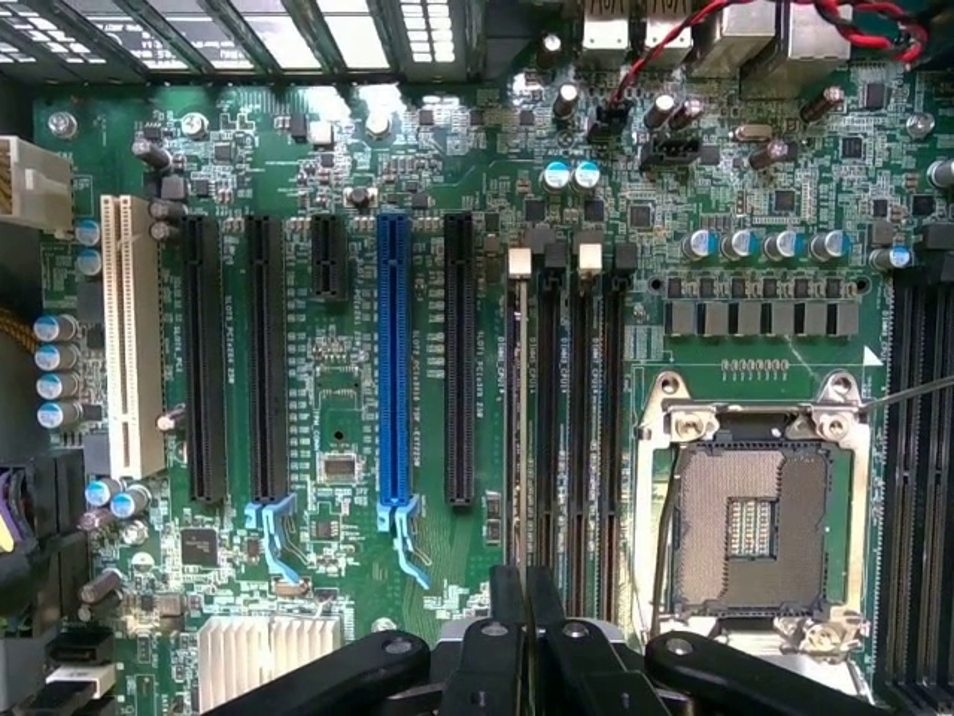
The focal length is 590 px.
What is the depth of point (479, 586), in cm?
19.5
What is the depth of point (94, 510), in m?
0.18
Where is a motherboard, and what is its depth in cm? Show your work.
Position in the image: (438, 334)
Edge pixels: (50, 397), (889, 368)
Apparent span = √((889 - 50)² + (397 - 368)²) = 840 px
Actual span ≈ 26.9 cm
Distance from the camera = focal length × actual span / apparent span = 590 × 26.9 / 840 = 18.9 cm
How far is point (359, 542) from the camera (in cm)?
19.4
